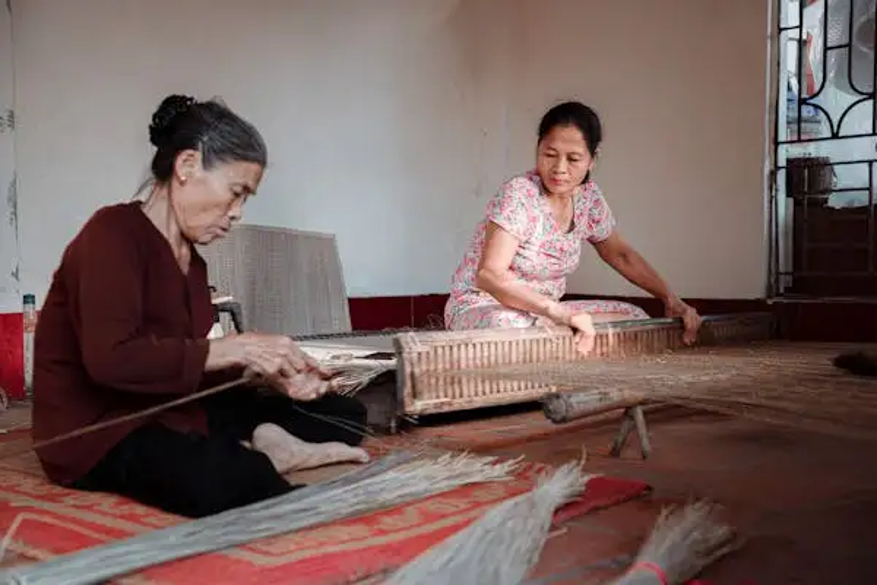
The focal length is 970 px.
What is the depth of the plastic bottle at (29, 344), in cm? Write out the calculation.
Endpoints: (29, 293), (29, 395)
Actual span ≈ 38.0 cm
Span in the image = 395 − 293 = 102 px
Depth = focal length × actual span ÷ span in the image = 970 × 38.0 ÷ 102 = 361.4 cm
